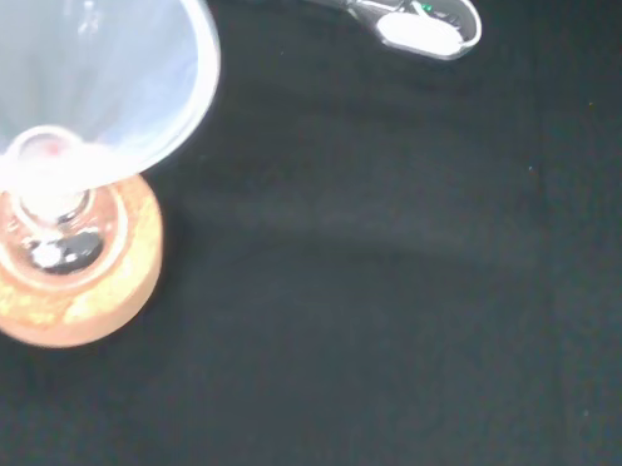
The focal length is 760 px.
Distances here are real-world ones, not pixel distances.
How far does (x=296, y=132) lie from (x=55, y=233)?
13.5cm

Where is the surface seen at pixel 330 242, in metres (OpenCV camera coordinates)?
(0.009, 0.004, 0.359)

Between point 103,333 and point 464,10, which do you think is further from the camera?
point 464,10

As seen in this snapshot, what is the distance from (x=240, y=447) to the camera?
315 millimetres

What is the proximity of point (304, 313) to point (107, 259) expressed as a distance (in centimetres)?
9.2

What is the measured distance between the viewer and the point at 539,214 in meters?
0.388

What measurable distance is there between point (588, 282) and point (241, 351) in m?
0.174

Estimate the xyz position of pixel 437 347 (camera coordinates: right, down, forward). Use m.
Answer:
(0.057, 0.052, 0.349)

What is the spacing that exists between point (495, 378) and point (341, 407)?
73mm

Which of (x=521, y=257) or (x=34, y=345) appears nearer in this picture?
(x=34, y=345)

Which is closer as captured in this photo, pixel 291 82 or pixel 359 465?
pixel 359 465

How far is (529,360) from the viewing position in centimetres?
35.6

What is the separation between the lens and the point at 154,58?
22.4cm

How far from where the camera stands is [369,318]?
1.142 ft

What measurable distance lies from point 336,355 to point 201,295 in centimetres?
6.5

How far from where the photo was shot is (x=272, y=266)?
1.143ft

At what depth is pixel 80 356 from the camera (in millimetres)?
316

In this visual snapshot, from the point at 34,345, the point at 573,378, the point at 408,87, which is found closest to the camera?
the point at 34,345

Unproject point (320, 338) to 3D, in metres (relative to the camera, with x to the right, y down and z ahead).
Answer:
(0.004, 0.047, 0.340)

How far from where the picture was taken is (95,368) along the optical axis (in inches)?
12.42

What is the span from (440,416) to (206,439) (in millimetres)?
102

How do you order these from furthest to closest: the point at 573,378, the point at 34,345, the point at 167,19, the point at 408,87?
the point at 408,87
the point at 573,378
the point at 34,345
the point at 167,19

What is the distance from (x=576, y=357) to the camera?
0.362 meters
